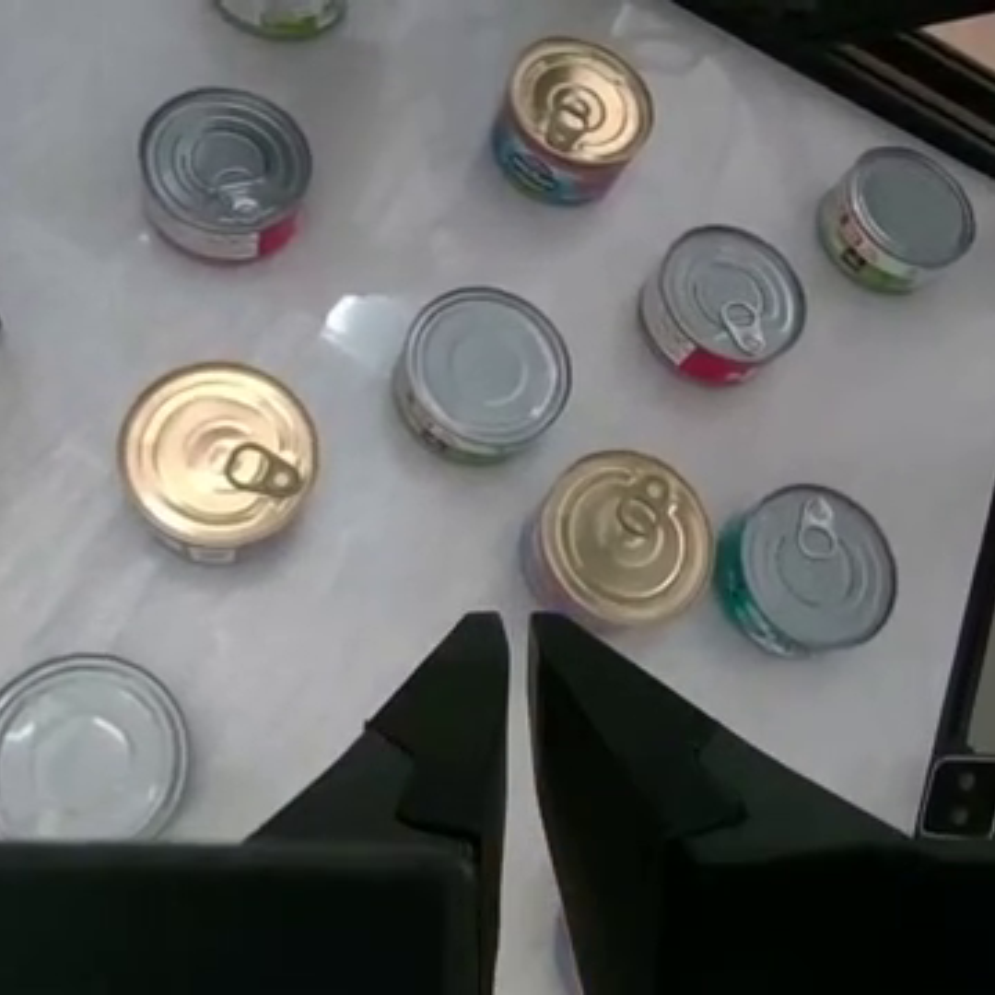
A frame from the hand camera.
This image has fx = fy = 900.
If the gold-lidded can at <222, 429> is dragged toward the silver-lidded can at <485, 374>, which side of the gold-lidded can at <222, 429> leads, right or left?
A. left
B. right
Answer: B
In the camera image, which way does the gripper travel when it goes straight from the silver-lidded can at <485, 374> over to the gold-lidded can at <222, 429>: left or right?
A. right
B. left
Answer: B
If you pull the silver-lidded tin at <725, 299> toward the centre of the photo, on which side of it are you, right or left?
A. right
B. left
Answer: B
